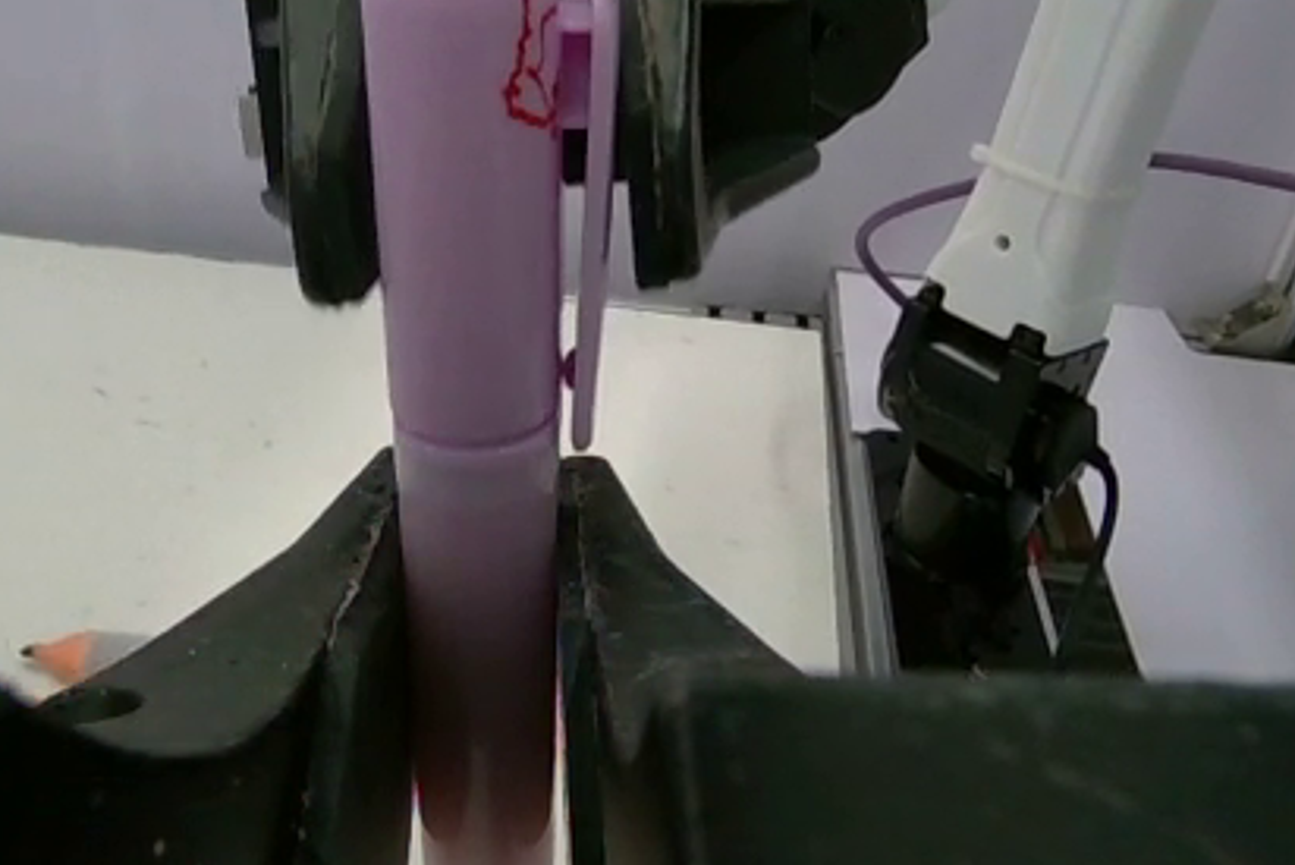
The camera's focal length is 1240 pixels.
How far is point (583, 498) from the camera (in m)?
0.12
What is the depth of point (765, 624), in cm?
56.5
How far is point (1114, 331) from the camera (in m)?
0.81
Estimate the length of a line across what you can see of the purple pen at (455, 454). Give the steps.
Physical size ≈ 1.4 cm
Endpoints: (397, 454), (557, 454)
Size in the image = 557 - 397 = 160 px
